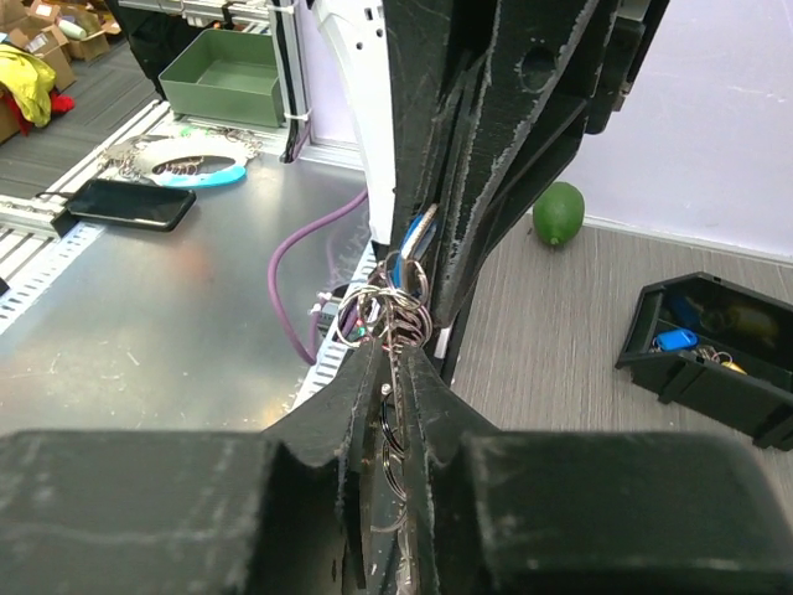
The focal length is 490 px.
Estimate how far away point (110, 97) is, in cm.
245.4
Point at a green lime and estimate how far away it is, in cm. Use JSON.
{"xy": [560, 205], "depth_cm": 58.6}
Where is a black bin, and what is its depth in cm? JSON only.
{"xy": [747, 325], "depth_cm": 49.5}
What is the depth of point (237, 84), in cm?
85.9
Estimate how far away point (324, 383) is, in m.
0.488
